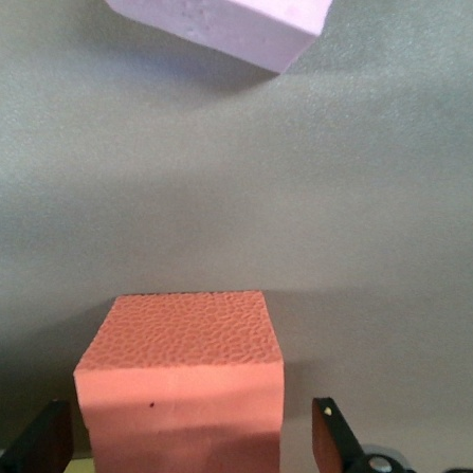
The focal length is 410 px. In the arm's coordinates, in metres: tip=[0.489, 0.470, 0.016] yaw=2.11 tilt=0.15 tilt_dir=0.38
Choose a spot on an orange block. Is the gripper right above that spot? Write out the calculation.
Orange block: pixel (181, 413)
Going straight down, the gripper lands at: (193, 404)
Error right in the image ≈ 0.000 m
Error up in the image ≈ 0.027 m (measured parallel to the ground, though from here the point appears below the landing spot)
Image right, in the arm's axes = (cos(yaw), sin(yaw)) = (cos(2.11), sin(2.11)) = (-0.513, 0.858)
Image up, in the arm's axes = (-sin(yaw), cos(yaw)) = (-0.858, -0.513)
Move = error right × image right + error up × image up = 0.000 × (-0.513, 0.858) + 0.027 × (-0.858, -0.513) = (-0.023, -0.014) m
Target = tip + move = (0.489, 0.470) + (-0.023, -0.014) = (0.466, 0.456) m
Distance to move = √((-0.023)² + (-0.014)²) = 0.027 m
Lined up (within 0.02 m)? 0.027 ≥ 0.02, so no
